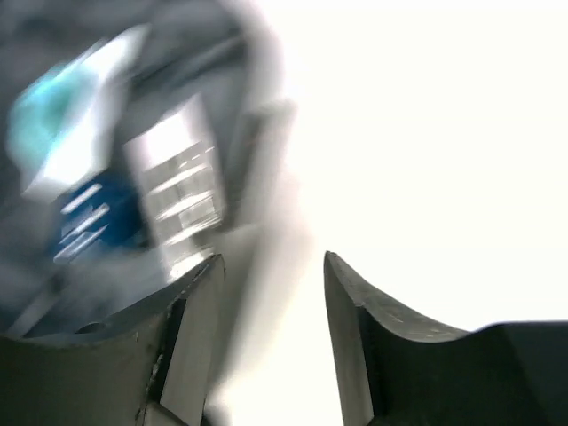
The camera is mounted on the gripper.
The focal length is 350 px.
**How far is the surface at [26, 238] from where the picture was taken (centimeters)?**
48.1cm

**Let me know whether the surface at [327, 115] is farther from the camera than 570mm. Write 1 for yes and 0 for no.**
0

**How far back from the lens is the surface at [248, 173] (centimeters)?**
33.9cm

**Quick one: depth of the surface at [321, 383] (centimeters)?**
33.5cm

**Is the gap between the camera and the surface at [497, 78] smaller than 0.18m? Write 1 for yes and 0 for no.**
0

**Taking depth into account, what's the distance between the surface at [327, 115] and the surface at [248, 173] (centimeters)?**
9.5cm

